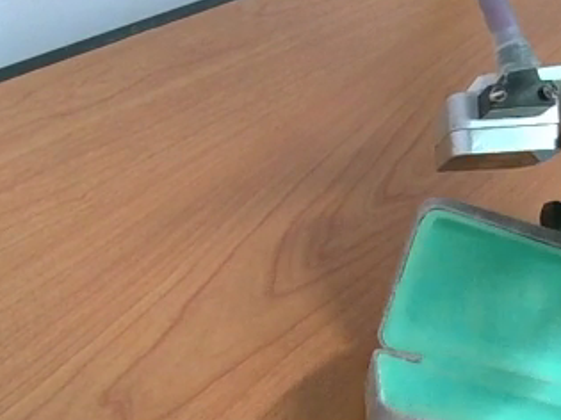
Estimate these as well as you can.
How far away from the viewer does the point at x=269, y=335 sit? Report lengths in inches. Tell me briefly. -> The depth of the point at x=269, y=335 is 11.5 in.
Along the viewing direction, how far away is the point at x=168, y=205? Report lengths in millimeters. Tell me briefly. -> The point at x=168, y=205 has a depth from the camera of 342 mm.
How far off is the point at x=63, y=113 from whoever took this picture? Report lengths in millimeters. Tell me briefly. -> Looking through the camera, the point at x=63, y=113 is about 381 mm away.
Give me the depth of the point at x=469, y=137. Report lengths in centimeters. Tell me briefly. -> Along the camera's viewing axis, the point at x=469, y=137 is 24.4 cm out.
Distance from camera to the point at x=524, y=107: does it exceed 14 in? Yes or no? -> No.
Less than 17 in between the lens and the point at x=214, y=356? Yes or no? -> Yes.
